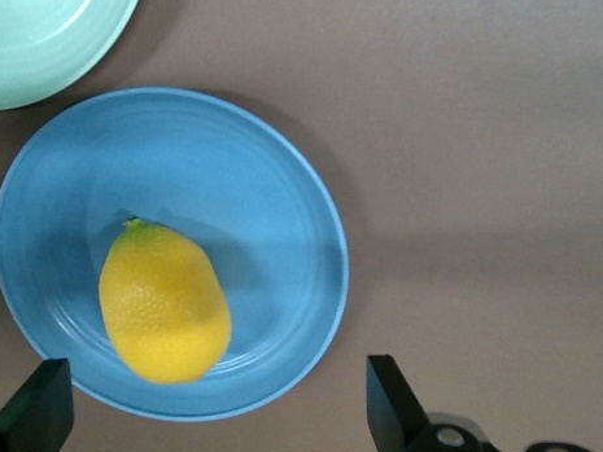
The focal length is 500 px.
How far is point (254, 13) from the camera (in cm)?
25.4
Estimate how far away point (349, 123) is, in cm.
26.3
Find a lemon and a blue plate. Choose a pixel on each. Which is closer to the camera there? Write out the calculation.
Lemon: at (165, 311), depth ≈ 23.6 cm
Blue plate: at (182, 159), depth ≈ 26.8 cm
Comparison: 23.6 < 26.8
Closer: lemon
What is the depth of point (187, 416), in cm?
30.1
